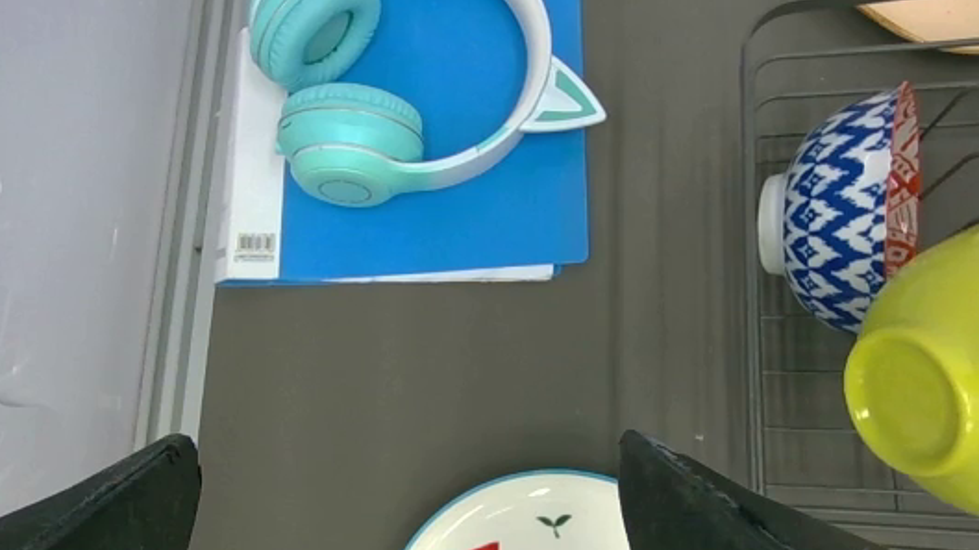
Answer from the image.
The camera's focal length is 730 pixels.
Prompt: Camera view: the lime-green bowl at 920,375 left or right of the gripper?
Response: Right

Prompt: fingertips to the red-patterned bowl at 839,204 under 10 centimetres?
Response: No

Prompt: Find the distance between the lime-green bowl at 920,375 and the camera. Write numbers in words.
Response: Twenty-four centimetres

